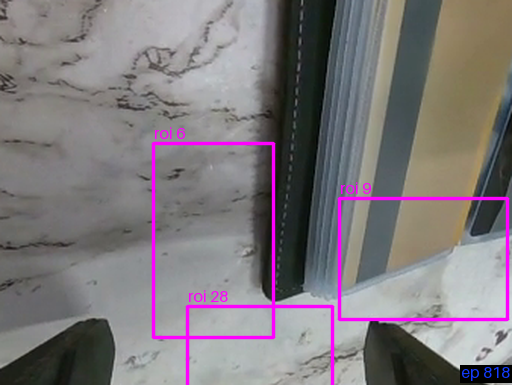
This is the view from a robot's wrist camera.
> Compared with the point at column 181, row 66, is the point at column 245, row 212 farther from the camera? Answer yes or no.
yes
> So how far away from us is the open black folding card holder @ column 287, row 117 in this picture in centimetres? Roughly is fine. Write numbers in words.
sixteen centimetres
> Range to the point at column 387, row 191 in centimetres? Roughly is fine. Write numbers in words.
seventeen centimetres
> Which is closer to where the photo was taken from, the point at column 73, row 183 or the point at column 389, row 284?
the point at column 73, row 183
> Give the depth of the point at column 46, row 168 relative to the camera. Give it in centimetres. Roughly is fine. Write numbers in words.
fourteen centimetres
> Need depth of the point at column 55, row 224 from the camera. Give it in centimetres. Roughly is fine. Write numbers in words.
fourteen centimetres
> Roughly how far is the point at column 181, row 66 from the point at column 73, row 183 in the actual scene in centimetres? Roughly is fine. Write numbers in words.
four centimetres
